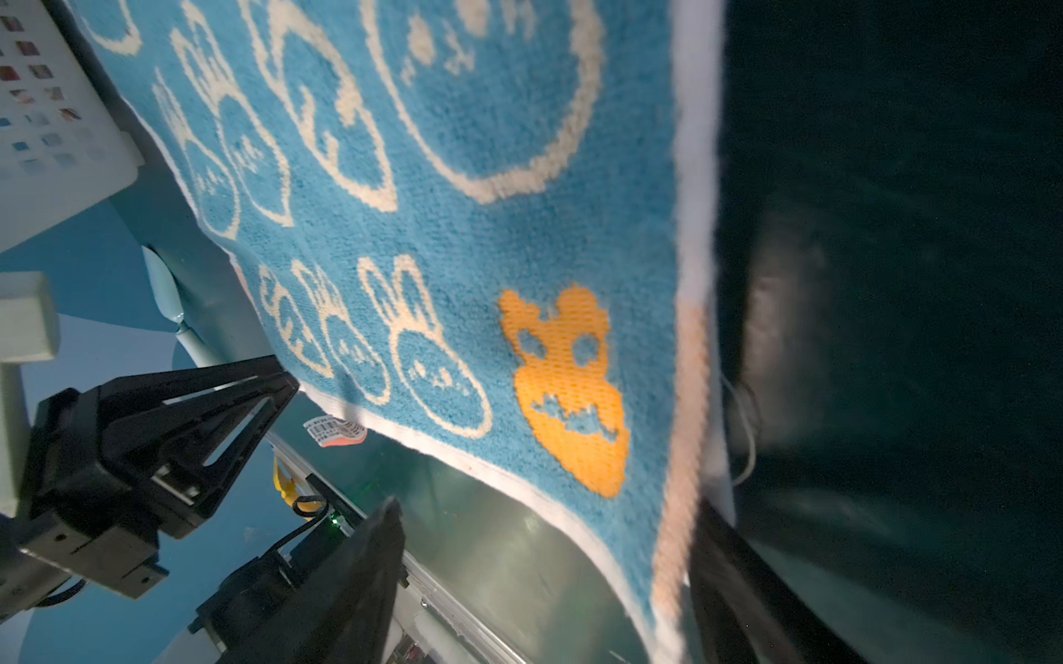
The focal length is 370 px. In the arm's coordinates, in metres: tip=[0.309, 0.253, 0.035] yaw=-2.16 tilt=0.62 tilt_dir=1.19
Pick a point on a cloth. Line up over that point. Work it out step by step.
Cloth: pixel (444, 171)
Going straight down, the gripper lands at: (561, 472)
Gap right in the image ~ -0.030 m
Gap up in the image ~ 0.074 m
Image right, in the arm's axes = (cos(yaw), sin(yaw)) = (cos(-2.16), sin(-2.16)) = (-0.556, -0.831)
Image up, in the arm's axes = (-sin(yaw), cos(yaw)) = (0.831, -0.556)
Move = gap right * image right + gap up * image up = -0.030 * (-0.556, -0.831) + 0.074 * (0.831, -0.556) = (0.078, -0.016) m
New position = tip + move = (0.309, 0.253) + (0.078, -0.016) = (0.387, 0.237) m
Length of the move = sqrt(0.078**2 + (-0.016)**2) = 0.080 m
Lined up already (within 0.02 m)? 0.080 >= 0.02, so no
